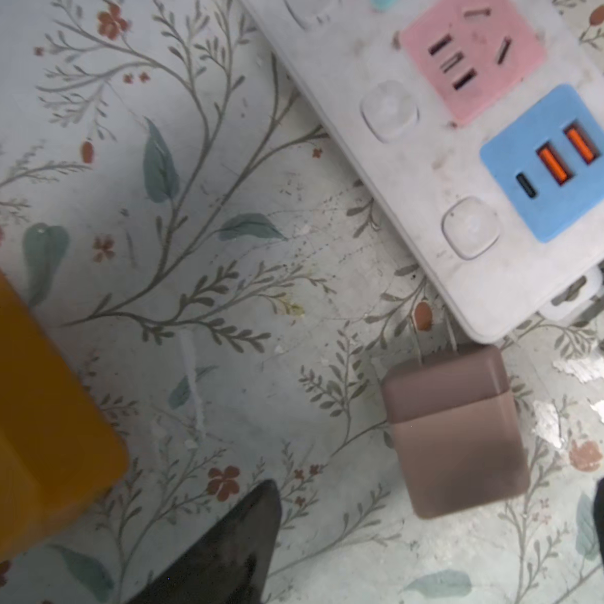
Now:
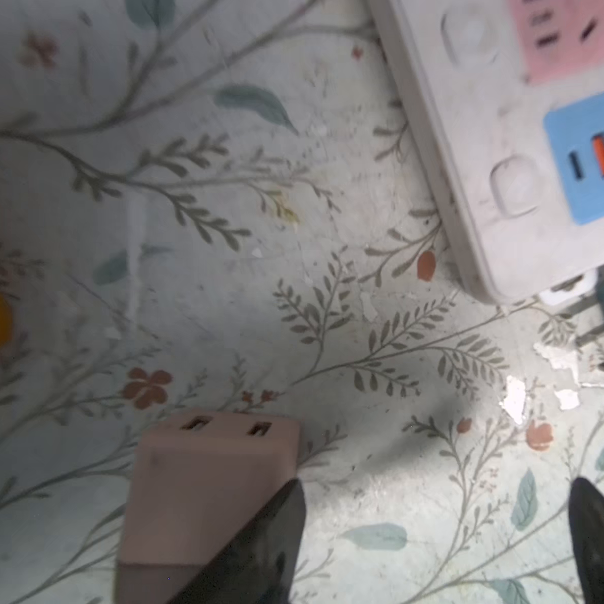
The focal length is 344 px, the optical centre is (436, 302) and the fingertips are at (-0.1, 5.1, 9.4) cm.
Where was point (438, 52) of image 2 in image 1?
[366, 138]
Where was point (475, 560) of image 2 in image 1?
[548, 597]
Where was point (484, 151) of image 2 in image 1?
[429, 207]
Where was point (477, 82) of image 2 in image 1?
[406, 149]
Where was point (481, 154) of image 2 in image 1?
[427, 211]
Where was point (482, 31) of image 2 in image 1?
[397, 104]
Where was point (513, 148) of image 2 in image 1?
[456, 194]
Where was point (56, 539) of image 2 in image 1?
out of view
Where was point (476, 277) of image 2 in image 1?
[457, 322]
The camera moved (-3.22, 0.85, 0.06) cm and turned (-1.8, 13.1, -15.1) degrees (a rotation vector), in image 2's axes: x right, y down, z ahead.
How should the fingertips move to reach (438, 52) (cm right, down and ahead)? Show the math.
In image 1: (366, 138)
Lens distortion: small
With the camera's turn undone = (366, 138) rotated by (1.8, -13.1, 15.1) degrees = (330, 89)
Disparity in x = 330 - 438 = -108 px
Pixels from centre = 330 - 436 = -106 px
Depth = (focal length * move right - pixels from centre * move ahead) / disparity = (344 * (-3.22) - (-106) * 0.06) / (-108) = (-1107.68 - (-6.36)) / (-108) = -1101.32 / (-108) = 10.2 cm
Right of the camera: about 0.1 cm
Down from the camera: about -6.9 cm
Offset = (right, down, depth) - fingertips = (0.1, -6.9, 10.2) - (-0.1, 5.1, 9.4) = (0.2, -12.0, 0.8) cm
Is that point where the fingertips would close? no
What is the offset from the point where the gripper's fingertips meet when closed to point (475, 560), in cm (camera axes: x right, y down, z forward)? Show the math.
In image 1: (548, 597)
Lens distortion: small
With the camera's turn undone = (548, 597) rotated by (1.8, -13.1, 15.1) degrees = (391, 581)
Disparity in x = 391 - 475 = -84 px
Pixels from centre = 391 - 436 = -45 px
Depth = (focal length * move right - pixels from centre * move ahead) / disparity = (344 * (-3.22) - (-45) * 0.06) / (-84) = (-1107.68 - (-2.7)) / (-84) = -1104.98 / (-84) = 13.2 cm
Right of the camera: about 1.5 cm
Down from the camera: about 9.3 cm
Offset = (right, down, depth) - fingertips = (1.5, 9.3, 13.2) - (-0.1, 5.1, 9.4) = (1.6, 4.2, 3.8) cm
Is that point where the fingertips would close? no
